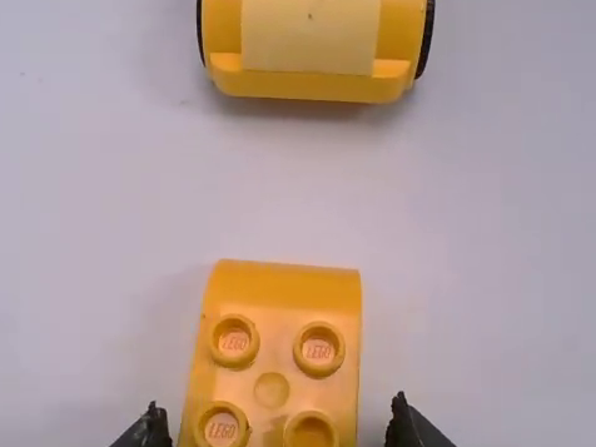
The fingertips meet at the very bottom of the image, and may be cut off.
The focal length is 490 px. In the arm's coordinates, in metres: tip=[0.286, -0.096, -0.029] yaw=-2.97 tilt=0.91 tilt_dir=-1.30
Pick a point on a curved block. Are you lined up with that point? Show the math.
Curved block: at (271, 391)
Spot straight below the gripper: (273, 435)
Offset right in the picture ≈ 0.001 m
Offset up in the picture ≈ 0.007 m
Picture right, in the arm's axes = (cos(yaw), sin(yaw)) = (cos(-2.97), sin(-2.97)) = (-0.985, -0.171)
Picture up, in the arm's axes = (-sin(yaw), cos(yaw)) = (0.171, -0.985)
Move = offset right × picture right + offset up × picture up = 0.001 × (-0.985, -0.171) + 0.007 × (0.171, -0.985) = (0.000, -0.007) m
Target = tip + move = (0.286, -0.096) + (0.000, -0.007) = (0.286, -0.103) m
Length of the move = √(0.000² + (-0.007)²) = 0.007 m
Lined up (within 0.02 m)? 0.007 < 0.02, so yes
